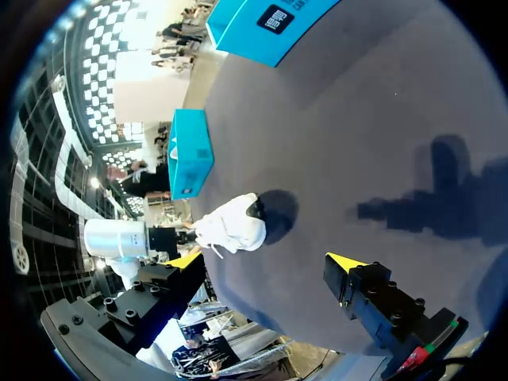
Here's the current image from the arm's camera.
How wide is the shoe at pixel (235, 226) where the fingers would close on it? approximately 93 millimeters
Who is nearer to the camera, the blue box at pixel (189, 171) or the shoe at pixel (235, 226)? the shoe
